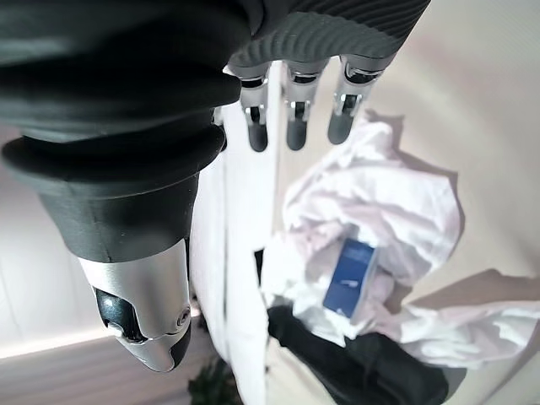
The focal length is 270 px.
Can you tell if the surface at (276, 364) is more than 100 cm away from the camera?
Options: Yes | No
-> No
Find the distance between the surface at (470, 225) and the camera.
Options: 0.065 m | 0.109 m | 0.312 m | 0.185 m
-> 0.312 m
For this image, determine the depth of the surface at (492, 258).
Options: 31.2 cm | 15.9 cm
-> 31.2 cm
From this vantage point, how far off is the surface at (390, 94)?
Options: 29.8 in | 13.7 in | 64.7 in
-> 13.7 in
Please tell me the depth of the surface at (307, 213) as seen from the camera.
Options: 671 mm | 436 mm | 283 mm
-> 436 mm
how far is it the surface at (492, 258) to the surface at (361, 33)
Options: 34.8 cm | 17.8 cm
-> 34.8 cm
